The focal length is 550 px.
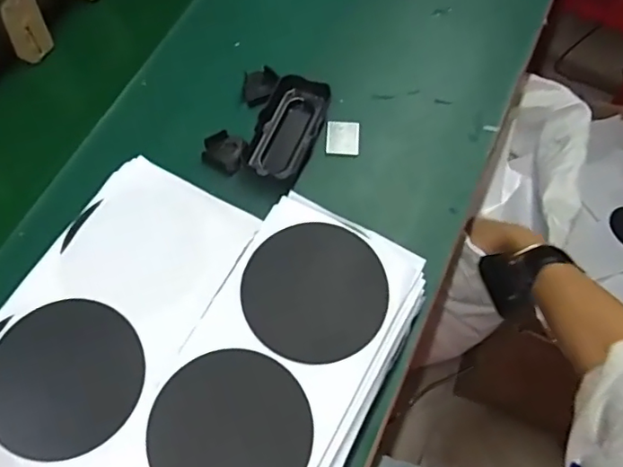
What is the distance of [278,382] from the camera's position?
0.34 m

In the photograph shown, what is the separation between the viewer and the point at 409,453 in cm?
106.8

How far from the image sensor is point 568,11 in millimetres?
1277

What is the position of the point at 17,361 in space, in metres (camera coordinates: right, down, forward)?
(-0.182, 0.079, 0.342)

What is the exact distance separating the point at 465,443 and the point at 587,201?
1.688ft

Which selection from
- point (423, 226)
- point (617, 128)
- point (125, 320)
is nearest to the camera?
point (125, 320)

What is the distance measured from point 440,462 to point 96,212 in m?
0.91

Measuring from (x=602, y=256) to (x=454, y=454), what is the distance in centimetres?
46.5

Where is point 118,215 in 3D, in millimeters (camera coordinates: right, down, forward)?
(-133, -12, 381)

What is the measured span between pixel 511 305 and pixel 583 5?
94.8 centimetres

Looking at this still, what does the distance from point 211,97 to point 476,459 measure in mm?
874

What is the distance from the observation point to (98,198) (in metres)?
0.39

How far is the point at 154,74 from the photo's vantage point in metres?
0.55

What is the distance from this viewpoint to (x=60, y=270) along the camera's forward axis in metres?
0.37

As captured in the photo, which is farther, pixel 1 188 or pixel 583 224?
pixel 583 224

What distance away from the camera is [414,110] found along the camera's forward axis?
0.52 metres

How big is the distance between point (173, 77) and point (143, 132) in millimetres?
66

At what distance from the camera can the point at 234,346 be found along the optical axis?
1.138 ft

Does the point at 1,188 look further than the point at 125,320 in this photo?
Yes

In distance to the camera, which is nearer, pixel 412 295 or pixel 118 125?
pixel 412 295

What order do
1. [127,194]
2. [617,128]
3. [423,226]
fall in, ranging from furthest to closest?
[617,128], [423,226], [127,194]

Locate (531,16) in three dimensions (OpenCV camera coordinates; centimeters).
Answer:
(22.0, -21.7, 55.3)

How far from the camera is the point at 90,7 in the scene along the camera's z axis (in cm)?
60.5
